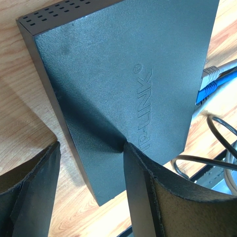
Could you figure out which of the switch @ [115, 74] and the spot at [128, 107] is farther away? spot at [128, 107]
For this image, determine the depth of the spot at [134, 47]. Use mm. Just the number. 105
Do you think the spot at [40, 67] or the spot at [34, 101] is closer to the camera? spot at [40, 67]
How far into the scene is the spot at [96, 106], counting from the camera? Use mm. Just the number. 113
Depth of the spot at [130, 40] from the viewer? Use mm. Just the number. 101
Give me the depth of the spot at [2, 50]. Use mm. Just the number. 90
